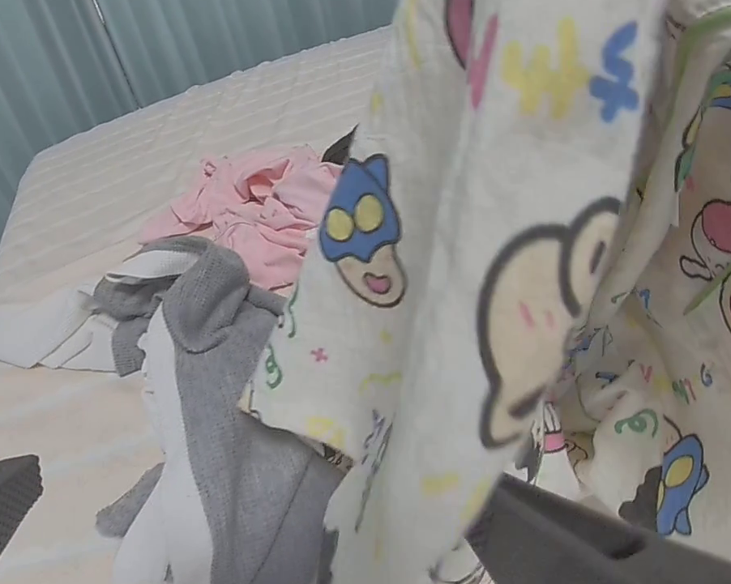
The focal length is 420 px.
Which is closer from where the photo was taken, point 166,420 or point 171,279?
point 166,420

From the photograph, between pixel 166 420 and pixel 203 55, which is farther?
pixel 203 55

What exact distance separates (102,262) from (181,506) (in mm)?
381

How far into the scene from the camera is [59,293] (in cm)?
35.1

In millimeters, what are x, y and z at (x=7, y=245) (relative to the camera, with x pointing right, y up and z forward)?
(-598, 70, 537)

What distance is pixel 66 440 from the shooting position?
29.2 cm

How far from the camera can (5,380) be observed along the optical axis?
336 millimetres

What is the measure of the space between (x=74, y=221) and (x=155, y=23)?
88.1 cm

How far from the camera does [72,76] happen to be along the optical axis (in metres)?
0.946

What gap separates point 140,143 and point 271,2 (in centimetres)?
84.8

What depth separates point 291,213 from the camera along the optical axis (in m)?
0.406

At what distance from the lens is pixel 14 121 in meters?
0.915

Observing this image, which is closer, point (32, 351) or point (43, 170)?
point (32, 351)

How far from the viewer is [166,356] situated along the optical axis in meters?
0.268

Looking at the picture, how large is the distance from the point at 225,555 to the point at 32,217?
28.16 inches

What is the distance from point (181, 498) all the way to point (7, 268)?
553 millimetres

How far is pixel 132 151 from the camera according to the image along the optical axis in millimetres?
728

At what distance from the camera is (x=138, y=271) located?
316 mm

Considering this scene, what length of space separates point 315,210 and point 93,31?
1.122 meters

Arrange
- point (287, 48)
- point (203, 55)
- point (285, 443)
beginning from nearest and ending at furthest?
point (285, 443)
point (203, 55)
point (287, 48)

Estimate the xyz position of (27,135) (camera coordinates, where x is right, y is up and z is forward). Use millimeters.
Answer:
(-1028, 491, 965)

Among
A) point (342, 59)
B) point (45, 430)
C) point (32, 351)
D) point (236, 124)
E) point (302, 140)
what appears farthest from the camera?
point (342, 59)

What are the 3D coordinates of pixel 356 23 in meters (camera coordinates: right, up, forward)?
(0.018, 1.027, 1.455)
